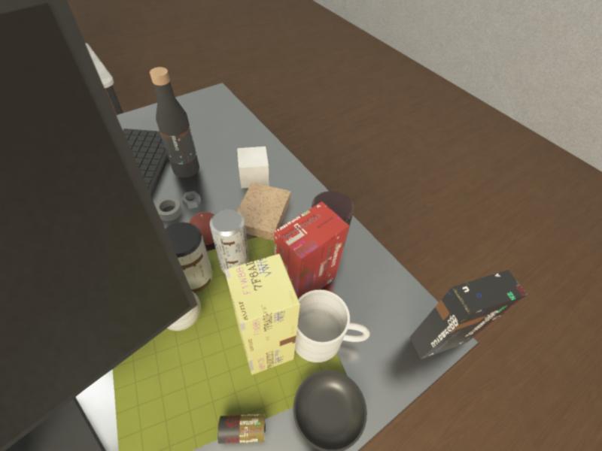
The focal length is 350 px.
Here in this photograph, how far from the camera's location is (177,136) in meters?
0.693

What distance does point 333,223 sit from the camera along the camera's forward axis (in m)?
0.517

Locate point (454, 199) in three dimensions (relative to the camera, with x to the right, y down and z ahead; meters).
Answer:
(0.803, -0.136, 1.827)

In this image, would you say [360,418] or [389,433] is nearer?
[360,418]

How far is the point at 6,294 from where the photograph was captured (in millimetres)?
252

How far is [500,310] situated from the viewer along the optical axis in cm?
46.4

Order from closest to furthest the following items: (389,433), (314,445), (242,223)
1. (314,445)
2. (242,223)
3. (389,433)

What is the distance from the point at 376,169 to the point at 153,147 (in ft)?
4.467

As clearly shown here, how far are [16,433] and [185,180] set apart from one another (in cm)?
52.3

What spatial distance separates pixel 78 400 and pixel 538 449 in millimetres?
1374

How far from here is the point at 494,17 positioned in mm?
2117

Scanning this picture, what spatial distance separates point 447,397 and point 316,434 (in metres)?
0.958

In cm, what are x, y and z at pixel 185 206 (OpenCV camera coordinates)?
(-24.1, -4.0, 73.1)

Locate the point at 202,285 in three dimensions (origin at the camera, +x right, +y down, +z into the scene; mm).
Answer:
(-170, 103, 604)

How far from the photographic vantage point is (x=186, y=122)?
69.1cm

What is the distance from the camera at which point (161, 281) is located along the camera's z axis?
0.375 meters

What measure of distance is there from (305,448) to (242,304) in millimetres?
251

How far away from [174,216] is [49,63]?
1.751 feet

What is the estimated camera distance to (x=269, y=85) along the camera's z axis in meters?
2.387

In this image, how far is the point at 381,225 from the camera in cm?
169.8

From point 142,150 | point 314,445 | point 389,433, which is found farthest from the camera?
point 389,433

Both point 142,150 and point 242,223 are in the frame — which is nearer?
point 242,223

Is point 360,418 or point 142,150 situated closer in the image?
point 360,418
